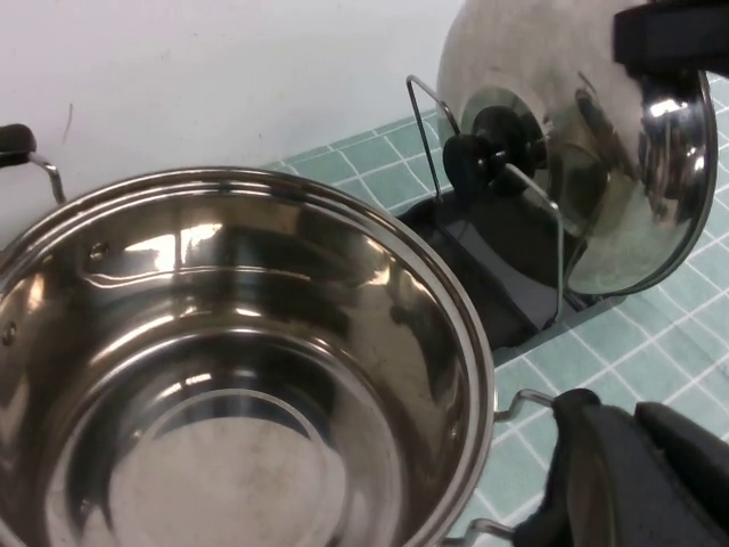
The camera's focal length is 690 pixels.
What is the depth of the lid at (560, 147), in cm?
39.1
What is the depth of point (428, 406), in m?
0.378
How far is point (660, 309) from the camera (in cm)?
54.3
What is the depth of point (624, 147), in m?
0.376
